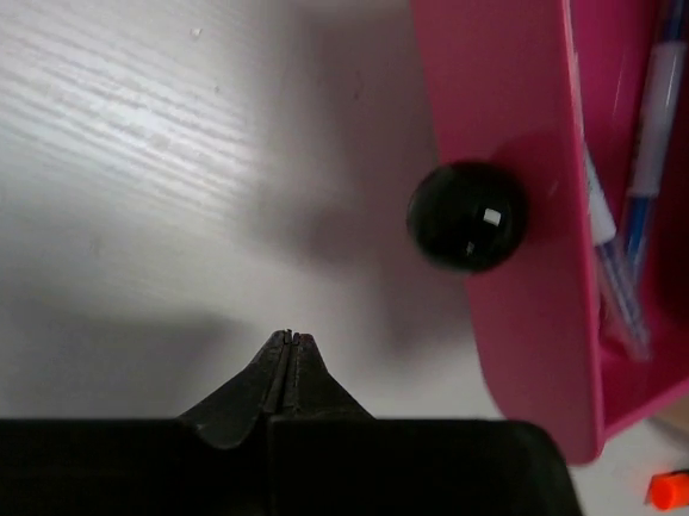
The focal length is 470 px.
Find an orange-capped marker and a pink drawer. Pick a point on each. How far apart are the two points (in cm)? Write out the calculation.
Orange-capped marker: at (674, 489), depth ≈ 36.1 cm
Pink drawer: at (500, 56), depth ≈ 11.1 cm
Difference in the image plane ≈ 31.9 cm
Depth difference = 36.1 − 11.1 = 25.0 cm
Total distance = √(difference in the image plane² + depth difference²) = √(31.9² + 25.0²) = 40.5 cm
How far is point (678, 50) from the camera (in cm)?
15.0
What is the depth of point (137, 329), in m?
0.17
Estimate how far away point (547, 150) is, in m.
0.11
